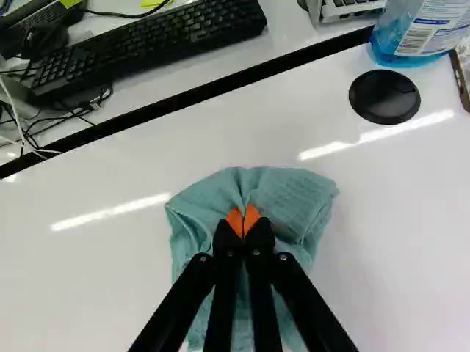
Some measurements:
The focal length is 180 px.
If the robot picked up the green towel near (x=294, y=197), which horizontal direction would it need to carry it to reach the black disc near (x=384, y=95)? right
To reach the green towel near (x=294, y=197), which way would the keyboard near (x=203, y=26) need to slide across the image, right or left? right
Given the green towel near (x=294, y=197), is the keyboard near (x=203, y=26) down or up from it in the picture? up
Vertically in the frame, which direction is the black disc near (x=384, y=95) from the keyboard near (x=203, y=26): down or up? down
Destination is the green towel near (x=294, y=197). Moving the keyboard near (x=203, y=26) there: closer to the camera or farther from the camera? closer
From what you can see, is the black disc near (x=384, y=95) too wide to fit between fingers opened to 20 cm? no
